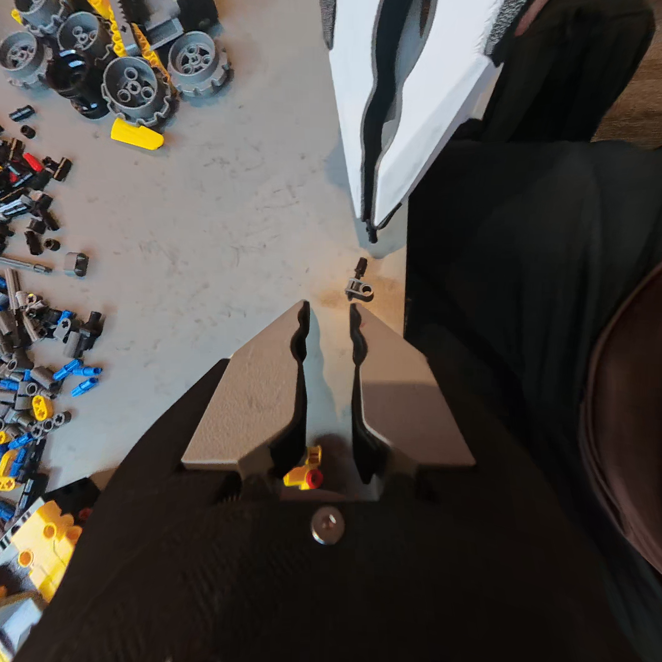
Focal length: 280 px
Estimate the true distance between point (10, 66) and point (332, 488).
~13.6 in
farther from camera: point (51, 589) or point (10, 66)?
Point (10, 66)
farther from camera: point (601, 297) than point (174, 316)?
Yes
